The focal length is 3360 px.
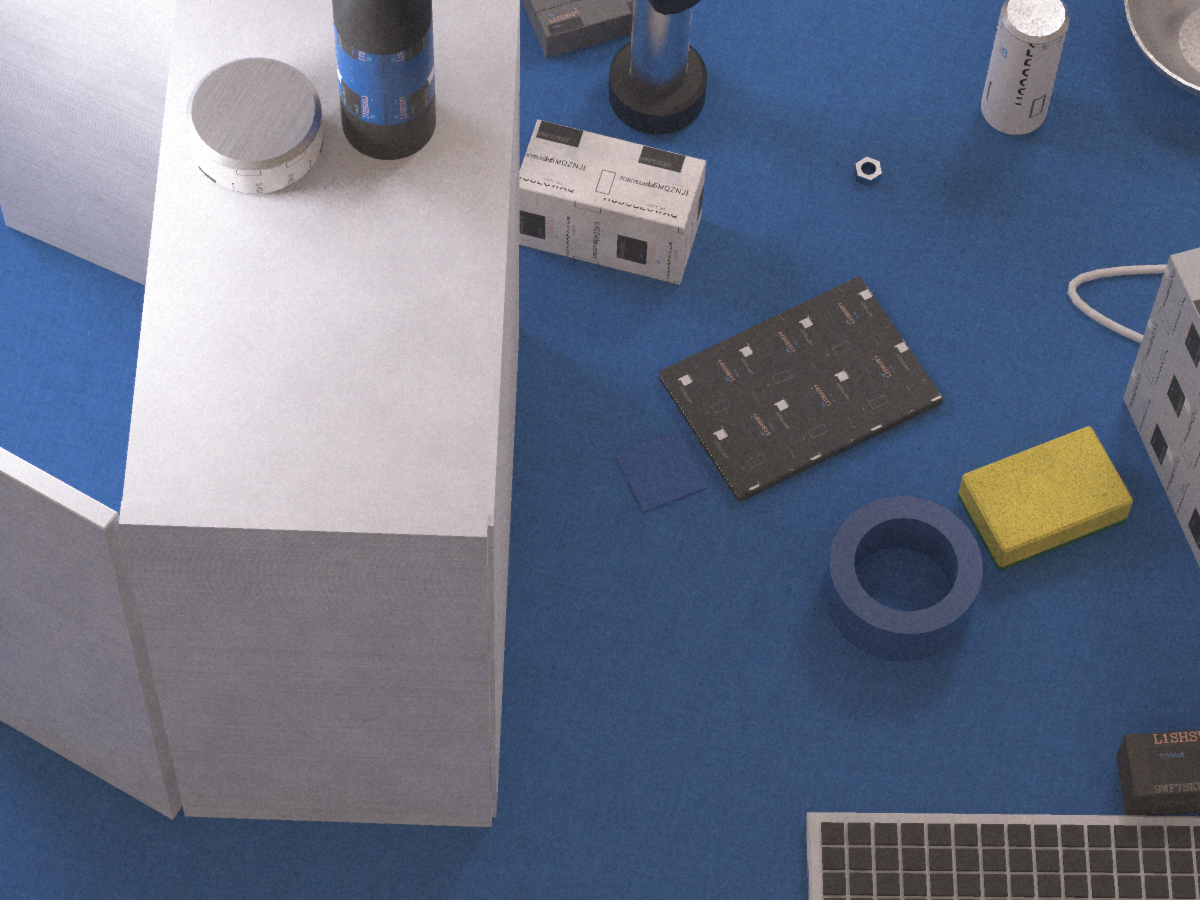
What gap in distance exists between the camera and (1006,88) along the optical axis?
2638 mm

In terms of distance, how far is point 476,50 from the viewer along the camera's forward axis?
2.164 meters

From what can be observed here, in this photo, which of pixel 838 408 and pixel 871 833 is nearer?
pixel 871 833

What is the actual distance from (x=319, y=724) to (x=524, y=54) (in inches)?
27.59

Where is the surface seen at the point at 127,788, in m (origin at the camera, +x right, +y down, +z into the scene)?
(-0.336, 0.241, 2.393)

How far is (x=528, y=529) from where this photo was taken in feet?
8.249

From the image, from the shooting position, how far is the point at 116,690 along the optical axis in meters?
2.227

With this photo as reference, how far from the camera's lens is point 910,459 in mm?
2550

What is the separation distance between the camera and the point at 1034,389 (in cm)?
258.2

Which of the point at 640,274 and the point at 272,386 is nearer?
the point at 272,386

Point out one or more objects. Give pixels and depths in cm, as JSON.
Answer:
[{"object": "box", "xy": [609, 201], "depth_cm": 255.6}, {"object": "can", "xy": [254, 125], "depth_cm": 209.1}]

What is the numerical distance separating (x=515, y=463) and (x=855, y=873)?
0.414 meters

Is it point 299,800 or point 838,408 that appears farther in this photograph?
point 838,408

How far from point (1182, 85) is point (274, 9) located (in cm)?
82.9

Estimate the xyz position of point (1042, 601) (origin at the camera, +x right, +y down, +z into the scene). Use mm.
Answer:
(329, 112, 2496)

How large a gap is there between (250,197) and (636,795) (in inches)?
22.26

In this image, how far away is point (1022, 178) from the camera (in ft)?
8.770

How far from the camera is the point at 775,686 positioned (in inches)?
96.77
